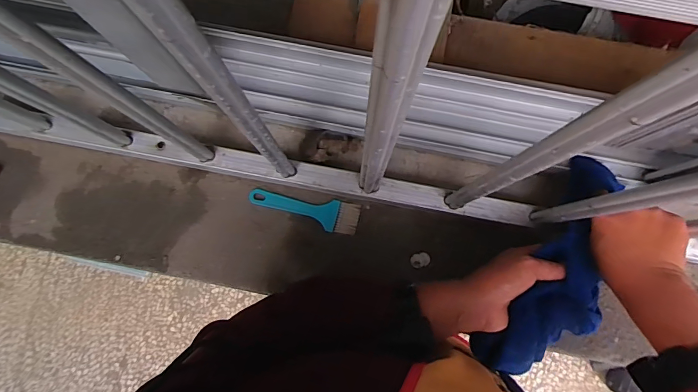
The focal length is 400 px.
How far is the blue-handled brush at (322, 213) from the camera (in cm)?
54.5
